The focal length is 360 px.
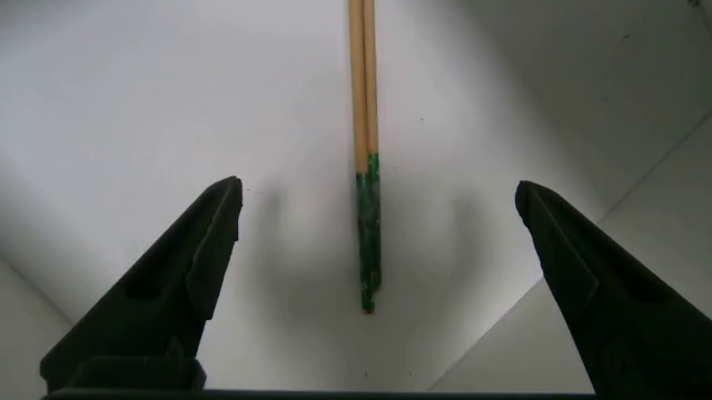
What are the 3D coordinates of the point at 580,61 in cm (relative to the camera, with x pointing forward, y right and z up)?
(22.7, 14.3, 8.6)

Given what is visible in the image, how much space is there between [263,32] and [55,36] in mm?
97

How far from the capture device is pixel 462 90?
21.3cm

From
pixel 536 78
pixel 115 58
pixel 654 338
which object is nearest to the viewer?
pixel 654 338

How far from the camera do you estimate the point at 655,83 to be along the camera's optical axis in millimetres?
236

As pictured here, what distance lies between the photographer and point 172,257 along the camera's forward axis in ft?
0.28

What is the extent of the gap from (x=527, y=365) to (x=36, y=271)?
24.7 centimetres

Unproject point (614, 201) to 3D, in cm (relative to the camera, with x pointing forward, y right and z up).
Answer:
(23.0, 16.7, -0.3)

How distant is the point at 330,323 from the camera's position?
0.20 metres

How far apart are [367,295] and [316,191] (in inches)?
2.46

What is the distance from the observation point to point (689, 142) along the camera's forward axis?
0.24 meters

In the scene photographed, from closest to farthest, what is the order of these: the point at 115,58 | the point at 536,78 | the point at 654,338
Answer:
the point at 654,338
the point at 115,58
the point at 536,78

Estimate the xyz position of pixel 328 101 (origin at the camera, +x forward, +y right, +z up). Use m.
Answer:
(0.200, -0.013, 0.053)

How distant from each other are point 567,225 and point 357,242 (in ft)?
0.39

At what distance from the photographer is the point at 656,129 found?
23.6 centimetres

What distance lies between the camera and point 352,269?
0.662 ft

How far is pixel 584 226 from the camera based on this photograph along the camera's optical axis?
9.6 centimetres

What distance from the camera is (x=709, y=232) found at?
0.574 ft

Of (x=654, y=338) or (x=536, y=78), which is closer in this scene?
(x=654, y=338)

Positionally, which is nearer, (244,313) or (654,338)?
(654,338)

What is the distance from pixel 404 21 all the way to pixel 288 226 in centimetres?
13.2

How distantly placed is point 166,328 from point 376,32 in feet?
0.60

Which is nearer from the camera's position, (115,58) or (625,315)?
(625,315)
